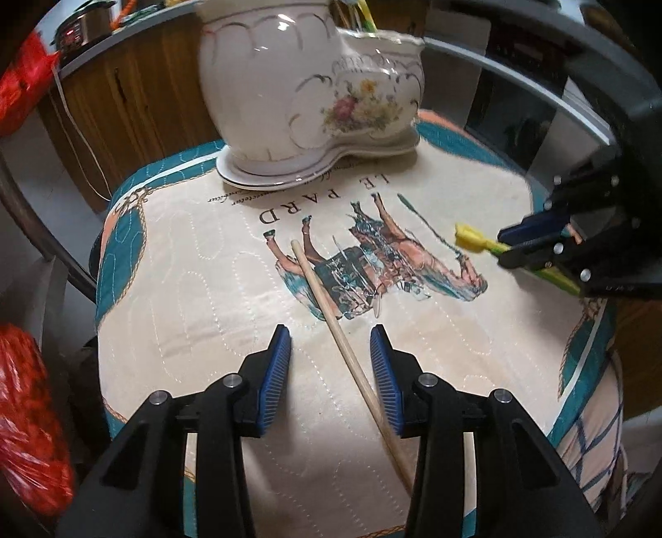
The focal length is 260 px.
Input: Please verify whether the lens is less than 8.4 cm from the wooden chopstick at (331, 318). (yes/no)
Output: no
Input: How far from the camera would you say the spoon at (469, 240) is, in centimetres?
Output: 16.2 cm
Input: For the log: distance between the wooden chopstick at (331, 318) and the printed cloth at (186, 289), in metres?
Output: 0.090 m
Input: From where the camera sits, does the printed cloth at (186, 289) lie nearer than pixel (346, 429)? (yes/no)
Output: no
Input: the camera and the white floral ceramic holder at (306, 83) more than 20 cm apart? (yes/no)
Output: no
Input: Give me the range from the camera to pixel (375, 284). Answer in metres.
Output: 0.144 m
